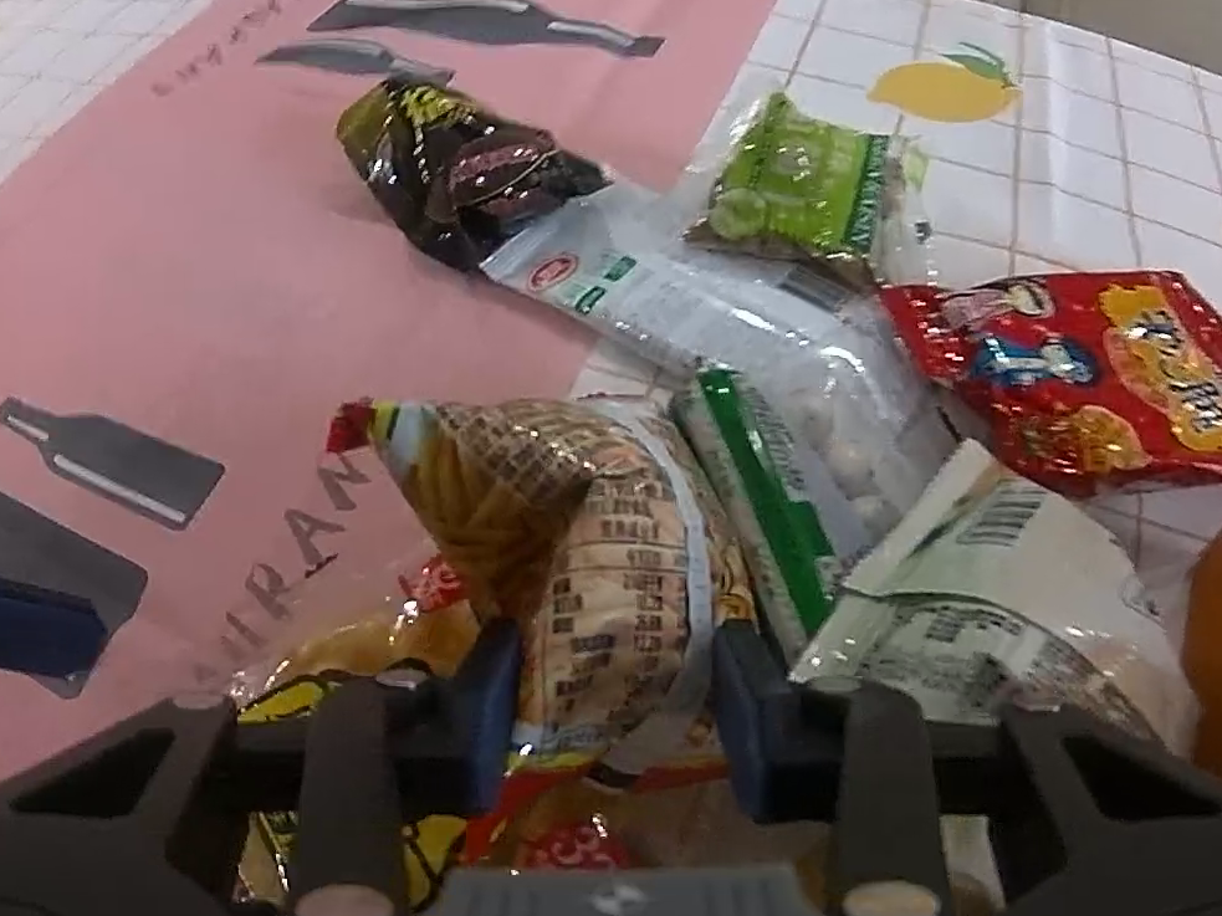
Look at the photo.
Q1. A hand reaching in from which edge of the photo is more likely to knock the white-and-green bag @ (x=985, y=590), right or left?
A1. right

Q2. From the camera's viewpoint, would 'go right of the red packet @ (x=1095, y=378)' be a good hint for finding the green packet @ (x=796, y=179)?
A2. no

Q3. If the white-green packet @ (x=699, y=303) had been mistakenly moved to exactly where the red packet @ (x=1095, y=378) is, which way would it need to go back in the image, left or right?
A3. left

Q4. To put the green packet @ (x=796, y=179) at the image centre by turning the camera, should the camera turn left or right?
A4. right

